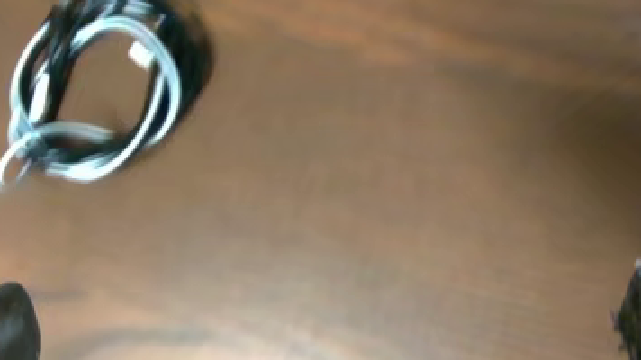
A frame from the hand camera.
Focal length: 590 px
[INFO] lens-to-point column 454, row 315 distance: 30.8 cm.
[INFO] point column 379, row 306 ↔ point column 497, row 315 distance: 6.0 cm.
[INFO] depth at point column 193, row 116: 35.9 cm.
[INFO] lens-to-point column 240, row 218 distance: 34.0 cm.
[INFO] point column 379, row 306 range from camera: 31.6 cm.
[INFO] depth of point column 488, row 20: 33.5 cm.
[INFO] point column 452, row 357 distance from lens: 30.4 cm.
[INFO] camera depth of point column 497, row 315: 30.4 cm.
